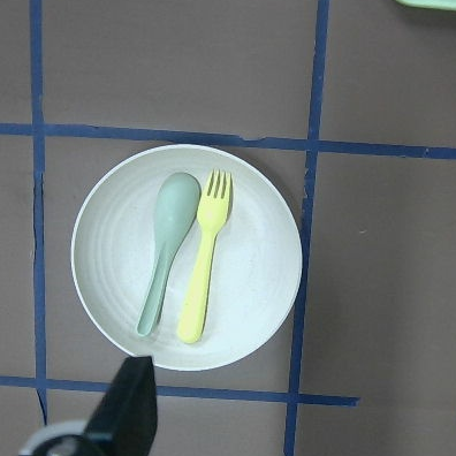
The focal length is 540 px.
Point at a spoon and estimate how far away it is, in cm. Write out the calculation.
Pixel: (176, 206)
Edges: (147, 334), (183, 172)
Size in the image = √((183 − 147)² + (334 − 172)²) = 166 px
True size ≈ 14.9 cm
Depth = focal length × true size / size in the image = 540 × 14.9 / 166 = 48.5 cm
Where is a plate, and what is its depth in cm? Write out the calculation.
Pixel: (258, 257)
Edges: (71, 257), (301, 257)
Size in the image = 301 − 71 = 230 px
True size ≈ 19.9 cm
Depth = focal length × true size / size in the image = 540 × 19.9 / 230 = 46.7 cm
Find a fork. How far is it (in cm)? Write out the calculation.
Pixel: (214, 203)
Edges: (186, 342), (221, 171)
Size in the image = √((221 − 186)² + (342 − 171)²) = 175 px
True size ≈ 15.7 cm
Depth = focal length × true size / size in the image = 540 × 15.7 / 175 = 48.4 cm
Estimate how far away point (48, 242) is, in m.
0.487
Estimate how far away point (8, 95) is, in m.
0.461
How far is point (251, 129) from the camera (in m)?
0.467
